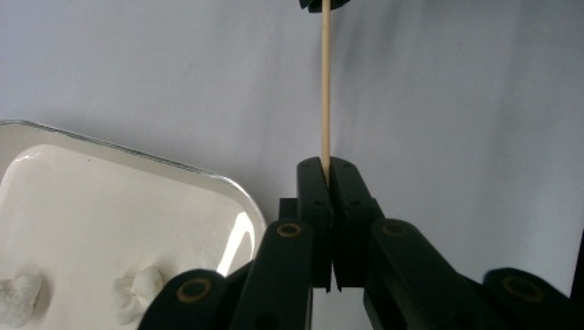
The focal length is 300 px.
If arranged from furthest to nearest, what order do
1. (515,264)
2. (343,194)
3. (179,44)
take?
(179,44) → (515,264) → (343,194)

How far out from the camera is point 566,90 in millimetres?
133

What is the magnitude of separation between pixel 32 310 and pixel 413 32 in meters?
0.219

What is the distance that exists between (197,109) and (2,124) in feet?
0.280

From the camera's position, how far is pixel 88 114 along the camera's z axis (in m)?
0.152

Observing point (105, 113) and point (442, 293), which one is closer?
point (442, 293)

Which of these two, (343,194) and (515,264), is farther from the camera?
(515,264)

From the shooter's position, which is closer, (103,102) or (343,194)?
(343,194)

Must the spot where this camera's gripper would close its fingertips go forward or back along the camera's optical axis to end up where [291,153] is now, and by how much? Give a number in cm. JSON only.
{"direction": "forward", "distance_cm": 2.8}

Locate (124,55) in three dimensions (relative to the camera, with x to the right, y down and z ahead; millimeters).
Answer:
(-87, -57, 154)

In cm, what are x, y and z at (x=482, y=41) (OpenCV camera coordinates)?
(8.9, -5.8, 13.8)

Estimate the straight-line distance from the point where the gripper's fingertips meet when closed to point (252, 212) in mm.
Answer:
36

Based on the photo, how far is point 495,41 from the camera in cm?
13.7

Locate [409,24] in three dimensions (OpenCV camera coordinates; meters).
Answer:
(0.056, -0.068, 0.142)

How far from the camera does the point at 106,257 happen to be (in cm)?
14.1

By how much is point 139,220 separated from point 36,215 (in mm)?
54

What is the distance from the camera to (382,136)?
0.138 meters

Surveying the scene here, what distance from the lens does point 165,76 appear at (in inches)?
5.94

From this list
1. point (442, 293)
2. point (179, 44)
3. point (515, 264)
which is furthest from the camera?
point (179, 44)

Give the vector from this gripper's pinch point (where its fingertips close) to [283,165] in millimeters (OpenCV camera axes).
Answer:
(-14, -7, 28)

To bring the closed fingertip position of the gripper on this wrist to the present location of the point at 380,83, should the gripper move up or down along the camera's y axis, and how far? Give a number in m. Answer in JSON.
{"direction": "up", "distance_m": 0.046}

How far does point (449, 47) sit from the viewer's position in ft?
0.456

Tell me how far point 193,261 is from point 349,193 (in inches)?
3.59

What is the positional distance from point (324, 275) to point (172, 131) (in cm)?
10.9

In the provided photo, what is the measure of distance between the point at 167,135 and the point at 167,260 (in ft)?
0.197

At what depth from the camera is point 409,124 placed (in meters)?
0.138

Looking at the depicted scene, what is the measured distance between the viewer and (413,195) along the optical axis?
13.5 cm
